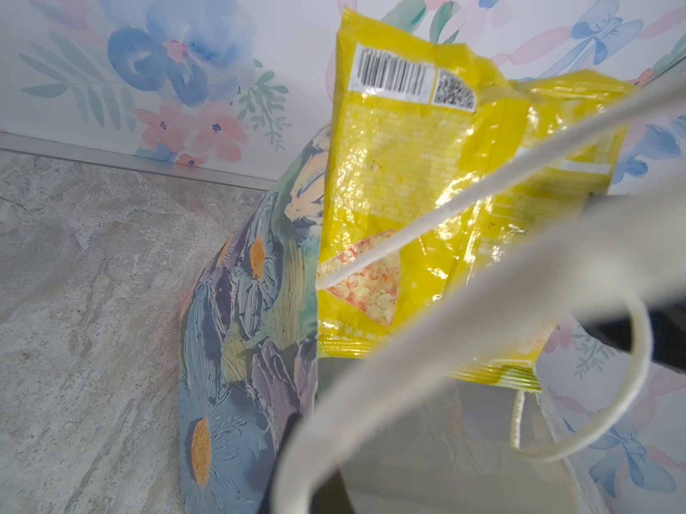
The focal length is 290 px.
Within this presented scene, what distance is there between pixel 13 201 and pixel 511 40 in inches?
25.63

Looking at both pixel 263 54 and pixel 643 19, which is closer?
pixel 263 54

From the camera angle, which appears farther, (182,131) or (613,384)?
(613,384)

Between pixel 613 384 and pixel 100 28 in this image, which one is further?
pixel 613 384

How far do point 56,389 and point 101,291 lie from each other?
9.0cm

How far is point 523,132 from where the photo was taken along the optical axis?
0.13m

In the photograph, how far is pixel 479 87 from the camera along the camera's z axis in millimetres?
126

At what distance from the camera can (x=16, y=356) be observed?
214mm

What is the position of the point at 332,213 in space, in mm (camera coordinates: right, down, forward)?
(-6, -18, 128)

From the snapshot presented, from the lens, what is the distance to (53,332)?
235mm

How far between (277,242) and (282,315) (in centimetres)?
3.0

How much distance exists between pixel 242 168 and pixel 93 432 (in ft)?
1.22

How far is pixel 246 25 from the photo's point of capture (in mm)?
305

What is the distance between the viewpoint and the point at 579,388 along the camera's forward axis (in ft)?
2.39

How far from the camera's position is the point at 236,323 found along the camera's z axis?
15.3 centimetres

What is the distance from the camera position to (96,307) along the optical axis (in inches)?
10.36

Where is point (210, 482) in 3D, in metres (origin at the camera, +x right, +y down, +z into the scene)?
(-0.084, 0.133, 0.169)
